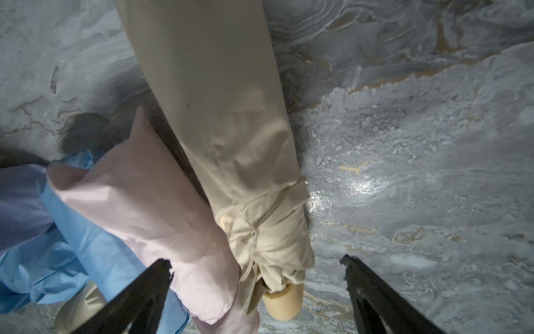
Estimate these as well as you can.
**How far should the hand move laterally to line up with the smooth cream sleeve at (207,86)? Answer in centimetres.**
left: 2.1 cm

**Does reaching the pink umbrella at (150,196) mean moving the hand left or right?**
left

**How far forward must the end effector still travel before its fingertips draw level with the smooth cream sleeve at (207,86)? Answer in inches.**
0.6 in

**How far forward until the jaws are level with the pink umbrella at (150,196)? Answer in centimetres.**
3.6 cm

